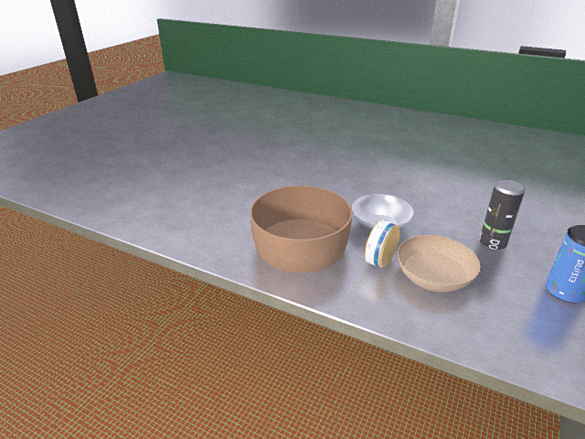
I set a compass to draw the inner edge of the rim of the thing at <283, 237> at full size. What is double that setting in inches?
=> approx. 7.5 in
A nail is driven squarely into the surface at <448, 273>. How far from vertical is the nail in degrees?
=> approx. 0 deg
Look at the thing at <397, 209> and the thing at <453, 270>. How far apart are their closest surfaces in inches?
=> approx. 1.6 in
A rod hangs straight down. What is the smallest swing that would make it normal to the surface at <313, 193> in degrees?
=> approx. 89 deg
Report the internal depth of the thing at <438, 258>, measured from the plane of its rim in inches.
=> approx. 1.2 in
